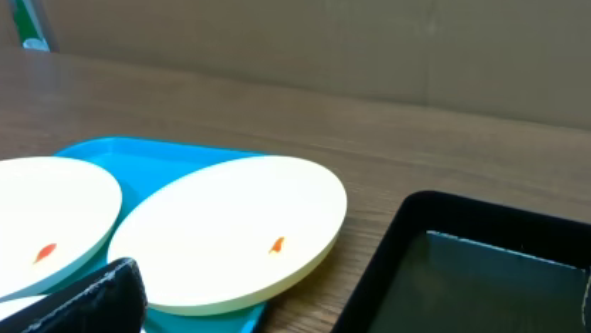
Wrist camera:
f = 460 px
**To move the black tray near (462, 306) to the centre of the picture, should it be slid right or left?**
left

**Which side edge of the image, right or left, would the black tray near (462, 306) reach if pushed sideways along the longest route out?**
left

